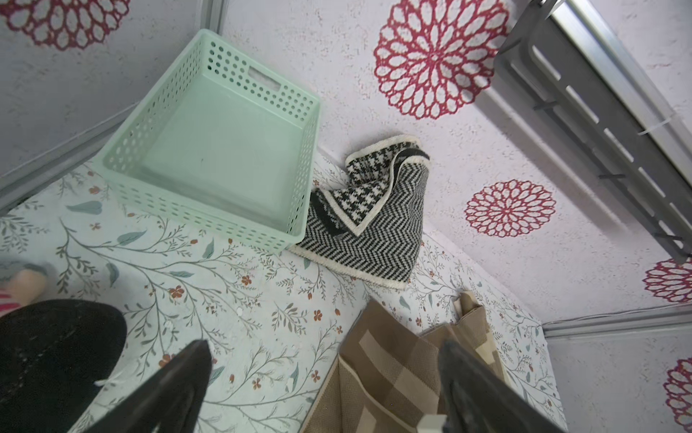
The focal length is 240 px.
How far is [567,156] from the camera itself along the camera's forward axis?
45.9 centimetres

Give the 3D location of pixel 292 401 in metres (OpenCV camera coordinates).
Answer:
(-0.049, 0.234, 0.323)

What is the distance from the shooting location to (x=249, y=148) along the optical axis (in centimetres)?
47.5

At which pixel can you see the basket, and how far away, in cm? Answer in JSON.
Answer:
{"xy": [168, 210], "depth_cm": 32.5}

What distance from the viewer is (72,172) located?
1.039ft

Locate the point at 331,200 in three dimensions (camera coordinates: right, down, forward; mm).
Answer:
(5, -25, 479)

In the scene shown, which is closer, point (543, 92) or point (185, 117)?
point (543, 92)

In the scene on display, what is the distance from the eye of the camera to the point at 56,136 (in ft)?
1.151

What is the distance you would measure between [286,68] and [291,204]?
0.922ft

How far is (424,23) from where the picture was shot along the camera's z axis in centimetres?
39.9

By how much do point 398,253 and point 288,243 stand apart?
0.693ft

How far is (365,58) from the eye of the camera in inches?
18.04

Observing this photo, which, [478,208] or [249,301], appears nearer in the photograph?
[249,301]

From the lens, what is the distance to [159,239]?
1.088 feet

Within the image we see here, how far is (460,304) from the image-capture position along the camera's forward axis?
570 millimetres

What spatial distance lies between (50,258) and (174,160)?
18.6 cm

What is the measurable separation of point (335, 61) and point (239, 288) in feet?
1.401

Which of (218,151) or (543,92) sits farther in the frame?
(218,151)
